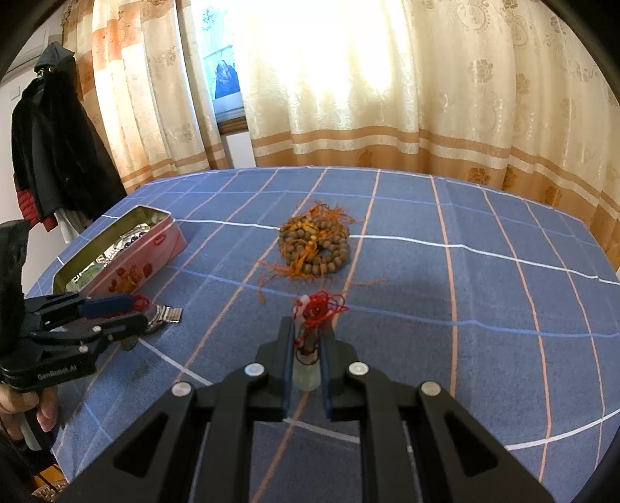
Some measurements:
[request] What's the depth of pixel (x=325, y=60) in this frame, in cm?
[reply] Somewhere near 48.1 cm.
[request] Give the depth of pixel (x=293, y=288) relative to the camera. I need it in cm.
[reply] Close to 20.0 cm.
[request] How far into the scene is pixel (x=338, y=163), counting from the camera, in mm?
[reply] Its depth is about 692 mm.
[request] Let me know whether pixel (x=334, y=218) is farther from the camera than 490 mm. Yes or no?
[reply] no
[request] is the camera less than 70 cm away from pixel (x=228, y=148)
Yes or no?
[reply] no
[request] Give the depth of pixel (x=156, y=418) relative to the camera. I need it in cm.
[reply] Roughly 5.1 cm from the viewpoint.
